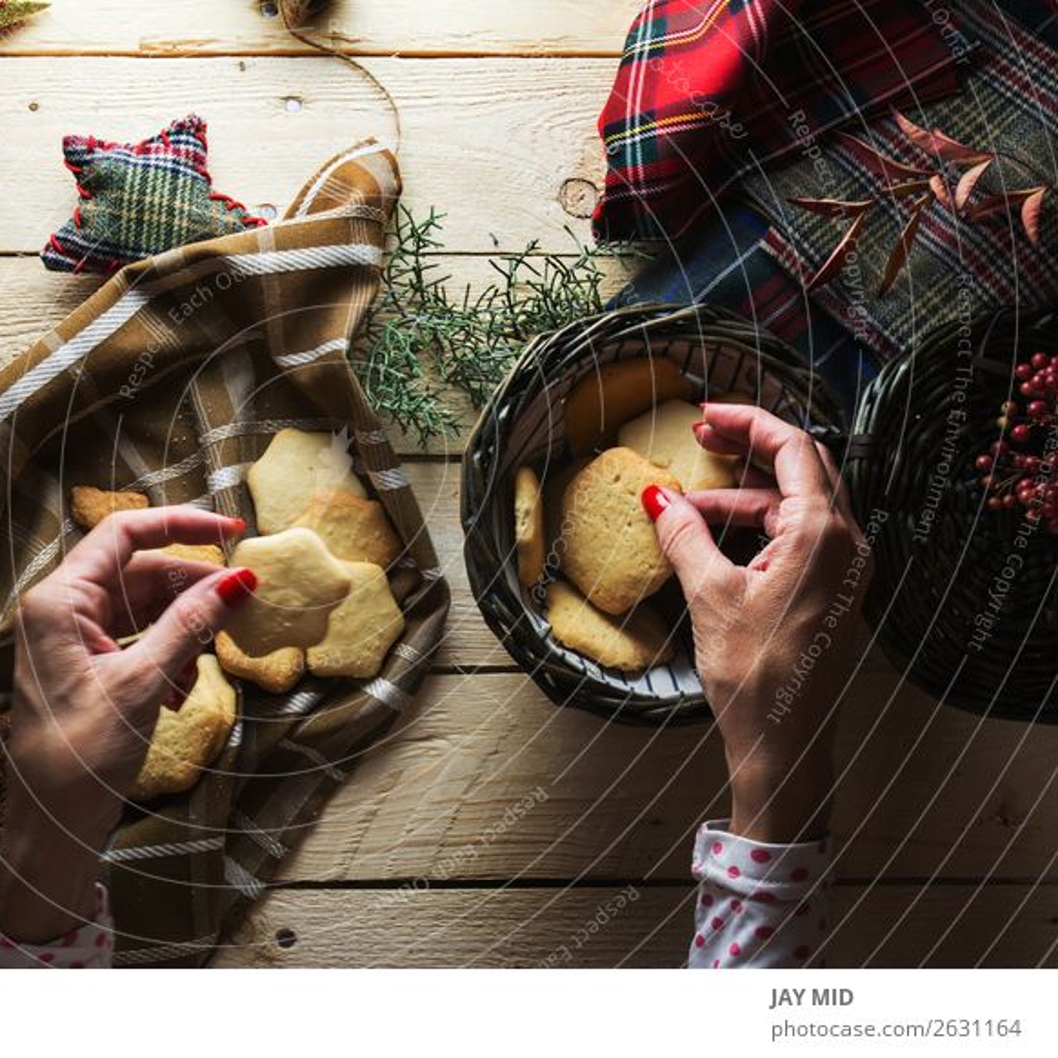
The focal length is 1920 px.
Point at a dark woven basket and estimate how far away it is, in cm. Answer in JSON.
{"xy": [546, 451], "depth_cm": 91.0}
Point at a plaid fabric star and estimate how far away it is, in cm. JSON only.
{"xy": [140, 200], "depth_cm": 93.7}
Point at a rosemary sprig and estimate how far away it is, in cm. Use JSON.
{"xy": [460, 324], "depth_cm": 95.1}
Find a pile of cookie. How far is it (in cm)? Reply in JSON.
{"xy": [288, 600], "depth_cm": 88.1}
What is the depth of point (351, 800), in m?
0.936
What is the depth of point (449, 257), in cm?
97.0
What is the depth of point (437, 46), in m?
0.969
